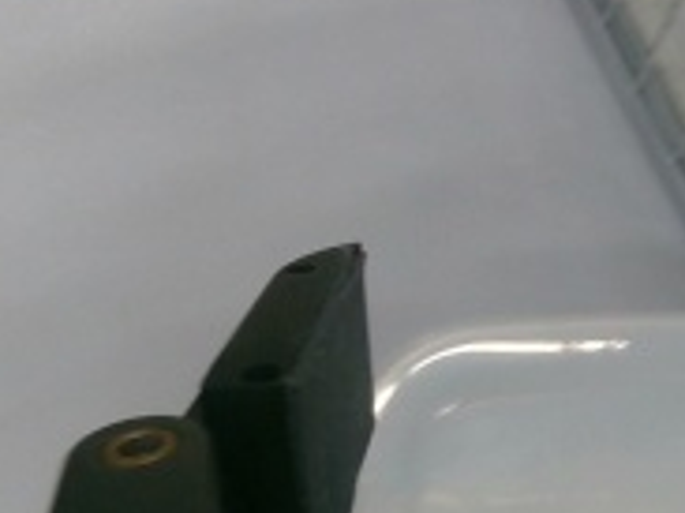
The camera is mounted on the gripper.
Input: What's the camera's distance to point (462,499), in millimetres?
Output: Around 192 mm
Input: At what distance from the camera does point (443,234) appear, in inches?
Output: Around 8.8 in
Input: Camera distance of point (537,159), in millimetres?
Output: Around 232 mm
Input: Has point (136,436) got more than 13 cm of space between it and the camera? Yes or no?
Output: No
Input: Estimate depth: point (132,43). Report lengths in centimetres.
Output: Around 24.6 cm
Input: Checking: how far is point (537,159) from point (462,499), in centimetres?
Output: Around 10.0 cm
